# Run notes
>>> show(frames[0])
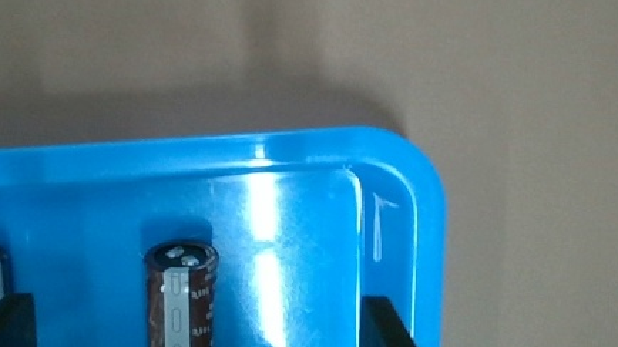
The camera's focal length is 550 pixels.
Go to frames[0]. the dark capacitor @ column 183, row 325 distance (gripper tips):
5 cm
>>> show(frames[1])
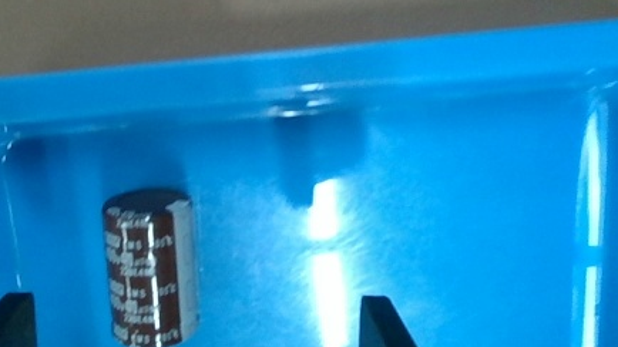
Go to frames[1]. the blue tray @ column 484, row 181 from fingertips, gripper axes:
10 cm to the right, 4 cm up, 4 cm forward
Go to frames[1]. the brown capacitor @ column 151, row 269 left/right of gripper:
left
